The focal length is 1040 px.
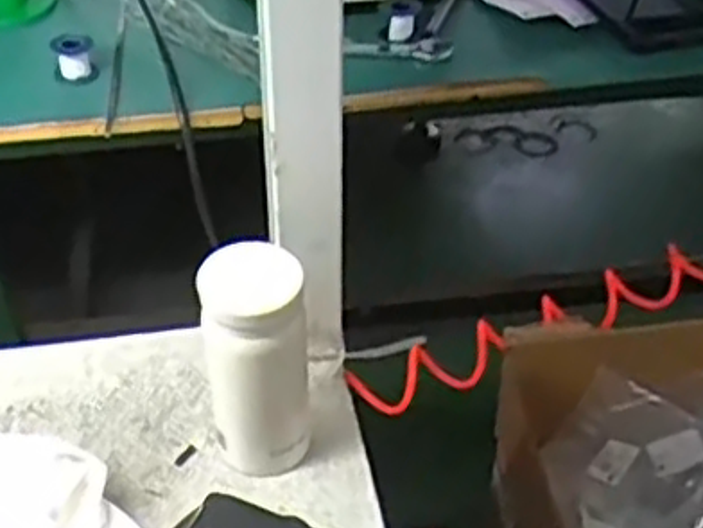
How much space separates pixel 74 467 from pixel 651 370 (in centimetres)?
78.2

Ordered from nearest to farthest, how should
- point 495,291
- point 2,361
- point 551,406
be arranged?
point 2,361
point 551,406
point 495,291

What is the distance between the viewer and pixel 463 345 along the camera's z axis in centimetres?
154.3

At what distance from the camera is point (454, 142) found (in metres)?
1.988

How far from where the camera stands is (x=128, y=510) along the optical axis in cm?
56.9

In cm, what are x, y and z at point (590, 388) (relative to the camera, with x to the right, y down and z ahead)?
(26.6, 13.9, 117.3)

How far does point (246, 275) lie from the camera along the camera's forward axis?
0.534 metres

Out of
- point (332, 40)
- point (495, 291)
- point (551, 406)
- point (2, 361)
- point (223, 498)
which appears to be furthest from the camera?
point (495, 291)

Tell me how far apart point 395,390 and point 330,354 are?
0.532m

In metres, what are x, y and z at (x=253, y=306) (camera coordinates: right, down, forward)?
(-0.050, 0.021, 0.523)

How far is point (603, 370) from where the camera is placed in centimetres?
116.3

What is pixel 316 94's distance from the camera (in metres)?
0.540

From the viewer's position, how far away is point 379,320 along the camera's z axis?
1.494 metres

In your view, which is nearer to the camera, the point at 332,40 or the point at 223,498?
the point at 332,40

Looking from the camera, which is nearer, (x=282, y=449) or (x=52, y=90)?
(x=282, y=449)

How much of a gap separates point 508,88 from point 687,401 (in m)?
0.650

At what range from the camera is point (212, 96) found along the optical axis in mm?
692

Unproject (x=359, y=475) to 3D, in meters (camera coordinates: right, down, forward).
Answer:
(0.005, 0.123, 0.605)

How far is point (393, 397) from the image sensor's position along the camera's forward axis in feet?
3.926

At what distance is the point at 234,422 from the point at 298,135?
0.163m

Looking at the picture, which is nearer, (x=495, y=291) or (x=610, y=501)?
(x=610, y=501)

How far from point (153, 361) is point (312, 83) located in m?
0.234

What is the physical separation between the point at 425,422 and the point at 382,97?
0.659m
